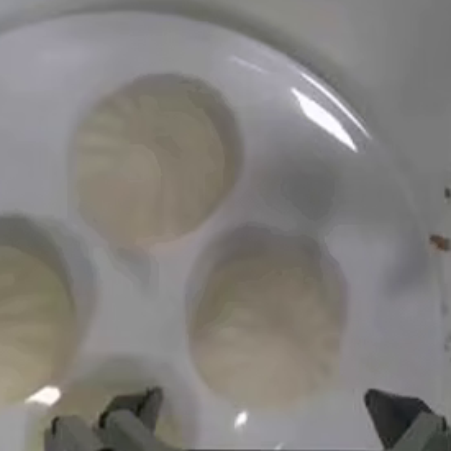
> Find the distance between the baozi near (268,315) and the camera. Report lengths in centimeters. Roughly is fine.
The baozi near (268,315) sits about 29 centimeters away.
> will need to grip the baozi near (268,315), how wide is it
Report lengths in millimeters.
roughly 82 millimeters
